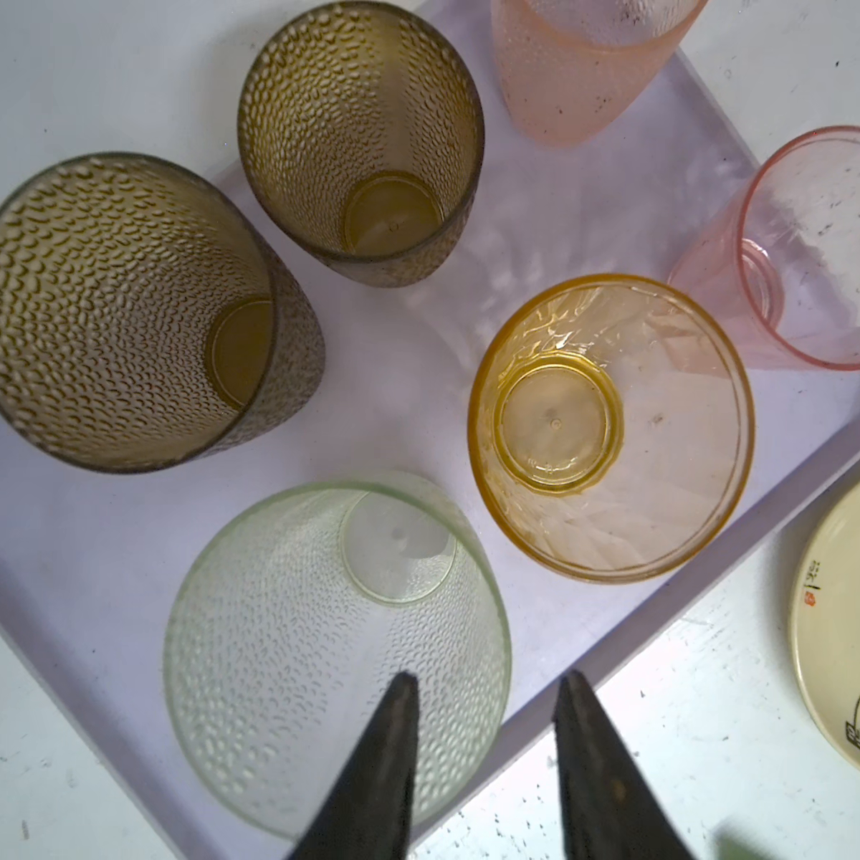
Euclidean distance to the smooth pink tumbler at (849,225) from fingertips:
21 centimeters.
Euclidean distance to the tray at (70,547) from fingertips:
22 centimeters.
Euclidean distance to the dimpled brown tumbler at (147,347) from fingertips:
17 centimeters.
